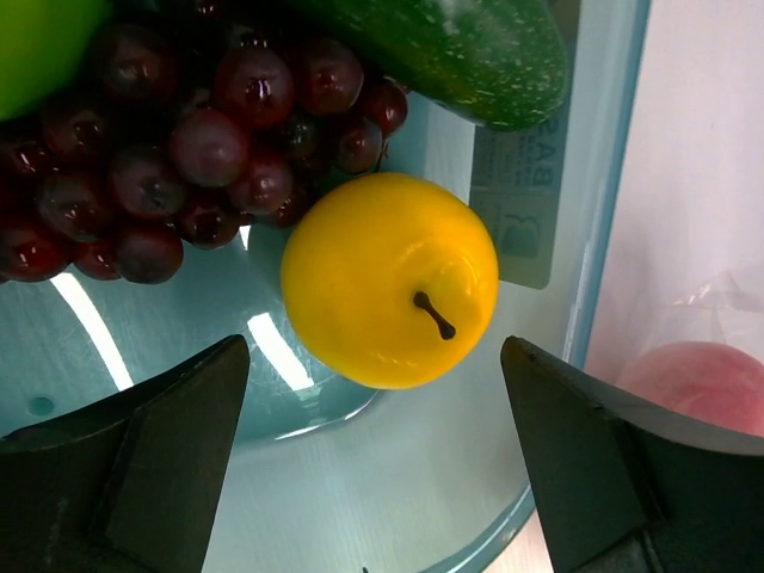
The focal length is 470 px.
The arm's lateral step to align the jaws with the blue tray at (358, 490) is 12 mm left.
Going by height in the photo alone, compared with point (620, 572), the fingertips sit higher.
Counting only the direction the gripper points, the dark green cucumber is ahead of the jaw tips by 48 mm.
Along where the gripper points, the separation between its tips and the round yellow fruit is 16 mm.
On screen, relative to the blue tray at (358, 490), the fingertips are higher.
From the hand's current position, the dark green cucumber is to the right.
